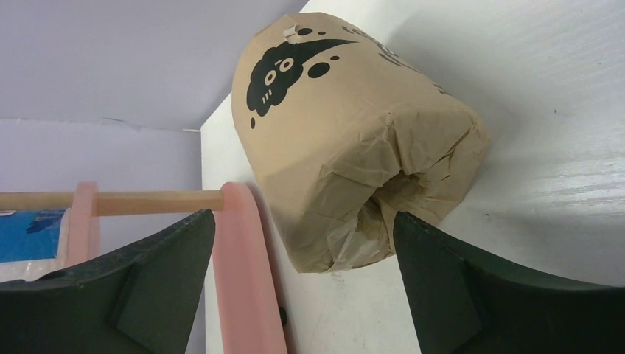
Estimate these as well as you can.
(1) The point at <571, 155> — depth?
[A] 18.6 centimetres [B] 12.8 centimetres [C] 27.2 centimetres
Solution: B
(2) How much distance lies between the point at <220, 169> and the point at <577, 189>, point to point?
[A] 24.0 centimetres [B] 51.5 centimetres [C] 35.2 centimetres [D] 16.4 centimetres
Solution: B
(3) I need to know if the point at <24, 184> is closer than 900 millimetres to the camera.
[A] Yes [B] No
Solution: A
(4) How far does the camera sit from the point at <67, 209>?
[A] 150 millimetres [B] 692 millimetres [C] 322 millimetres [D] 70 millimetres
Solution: C
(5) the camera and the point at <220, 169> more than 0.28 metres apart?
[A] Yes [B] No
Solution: A
